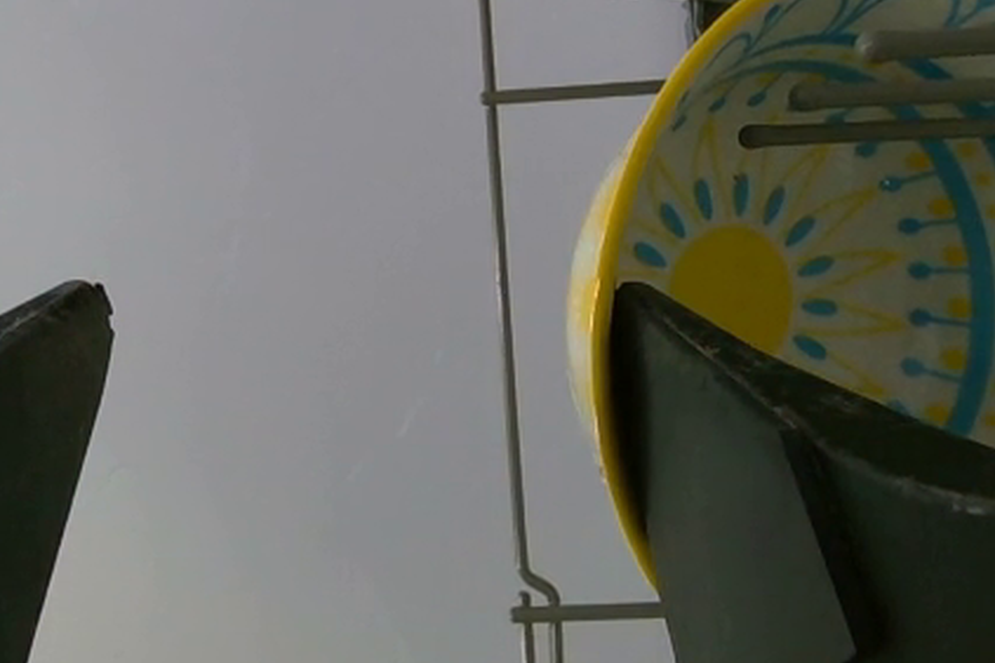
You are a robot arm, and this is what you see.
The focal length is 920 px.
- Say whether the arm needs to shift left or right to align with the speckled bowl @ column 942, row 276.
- Right, as far as I can tell.
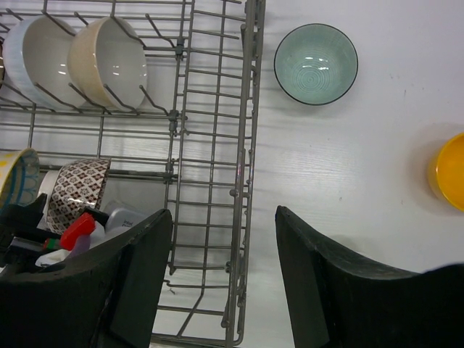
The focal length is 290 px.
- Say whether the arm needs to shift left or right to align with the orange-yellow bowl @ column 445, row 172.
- Right, as far as I can tell.
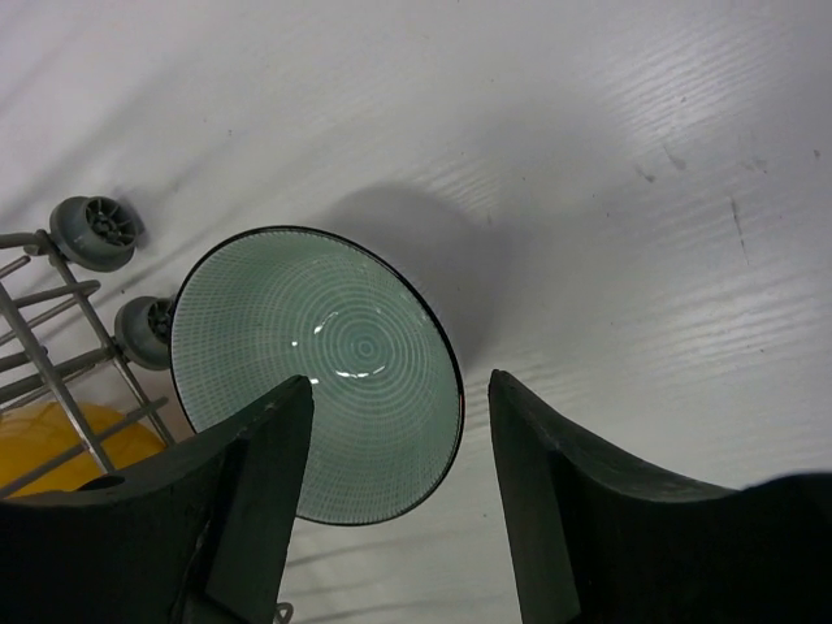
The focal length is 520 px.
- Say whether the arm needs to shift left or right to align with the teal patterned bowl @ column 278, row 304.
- Left, as far as I can tell.
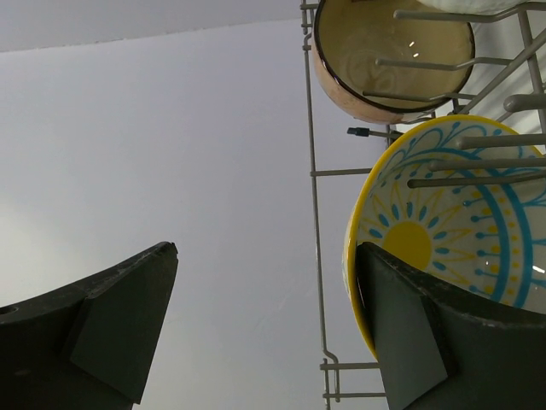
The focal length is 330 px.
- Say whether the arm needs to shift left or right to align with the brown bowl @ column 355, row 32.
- Right, as far as I can tell.
